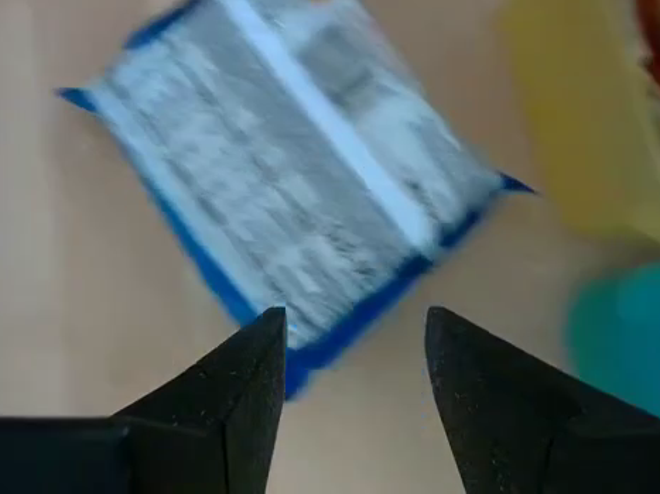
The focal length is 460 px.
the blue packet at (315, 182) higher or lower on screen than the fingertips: higher
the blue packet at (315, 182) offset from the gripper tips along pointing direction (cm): 5
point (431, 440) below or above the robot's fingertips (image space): below
